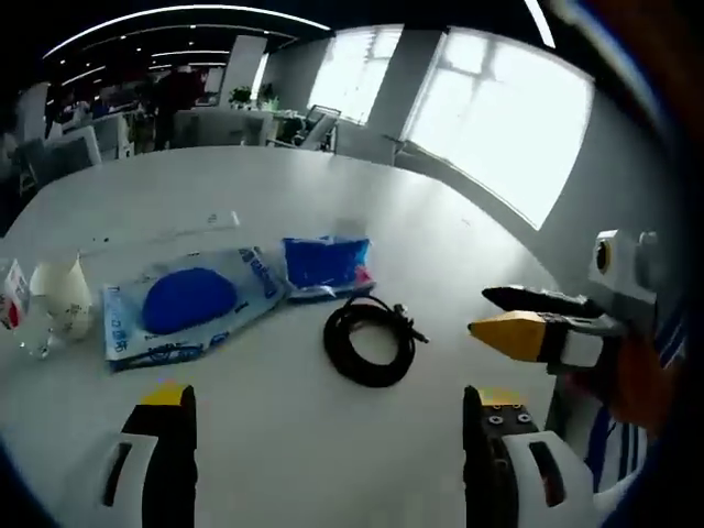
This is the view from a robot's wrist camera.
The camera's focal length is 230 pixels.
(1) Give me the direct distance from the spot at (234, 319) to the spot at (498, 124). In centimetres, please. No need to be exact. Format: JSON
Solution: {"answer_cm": 240}
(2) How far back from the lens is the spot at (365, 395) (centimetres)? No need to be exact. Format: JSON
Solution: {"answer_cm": 21}
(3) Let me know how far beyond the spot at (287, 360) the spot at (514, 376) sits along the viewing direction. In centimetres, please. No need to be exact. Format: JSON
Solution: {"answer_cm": 4}
